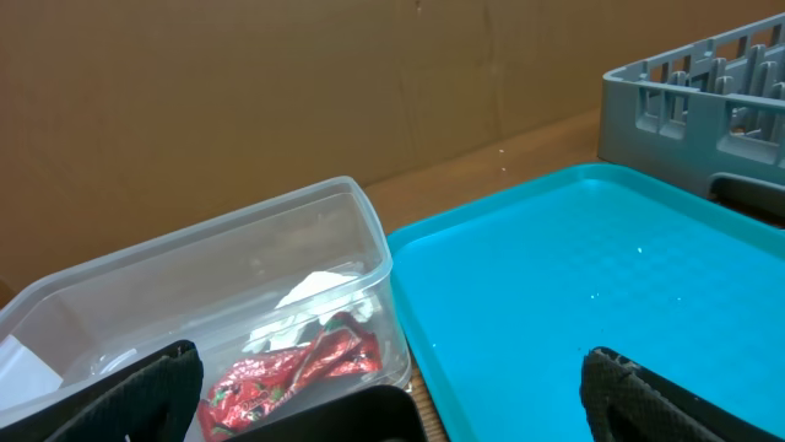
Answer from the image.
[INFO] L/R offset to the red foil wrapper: 9.4 cm left
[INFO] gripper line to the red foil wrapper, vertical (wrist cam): 16.0 cm down
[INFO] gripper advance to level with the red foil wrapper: 14.1 cm
